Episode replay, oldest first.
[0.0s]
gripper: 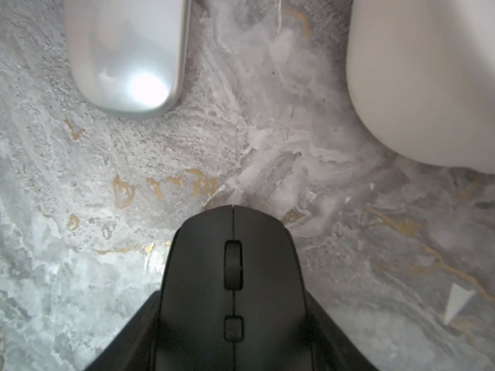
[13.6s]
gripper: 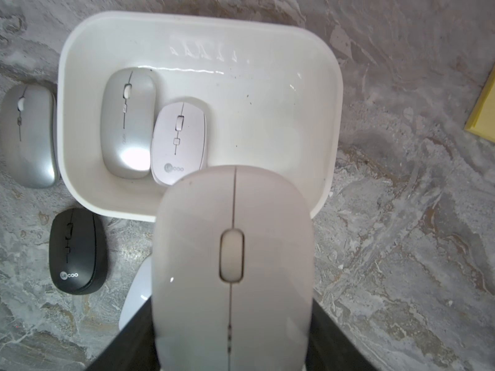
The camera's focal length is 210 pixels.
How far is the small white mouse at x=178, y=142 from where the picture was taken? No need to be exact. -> 0.21 meters.
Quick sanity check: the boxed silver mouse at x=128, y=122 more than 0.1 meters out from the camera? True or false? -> True.
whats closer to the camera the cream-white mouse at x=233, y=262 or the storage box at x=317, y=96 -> The cream-white mouse.
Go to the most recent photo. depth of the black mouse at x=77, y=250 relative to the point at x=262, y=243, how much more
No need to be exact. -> 0.15 meters.
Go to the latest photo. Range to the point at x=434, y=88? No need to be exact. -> 0.26 meters.
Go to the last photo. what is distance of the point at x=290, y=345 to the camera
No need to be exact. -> 0.07 meters.
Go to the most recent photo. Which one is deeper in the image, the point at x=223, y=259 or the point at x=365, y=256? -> The point at x=365, y=256.
